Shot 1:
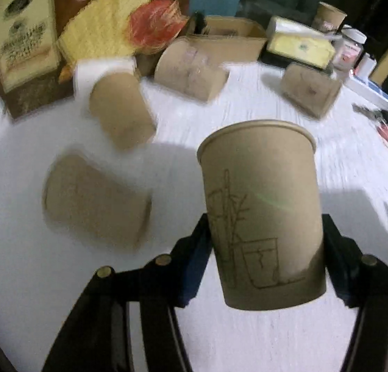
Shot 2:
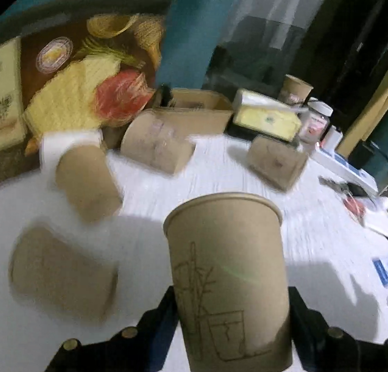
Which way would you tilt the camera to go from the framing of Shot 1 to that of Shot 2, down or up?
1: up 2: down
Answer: 1
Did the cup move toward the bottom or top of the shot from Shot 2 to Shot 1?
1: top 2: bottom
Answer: 1
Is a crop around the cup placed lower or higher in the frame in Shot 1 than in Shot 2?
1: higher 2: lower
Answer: 1
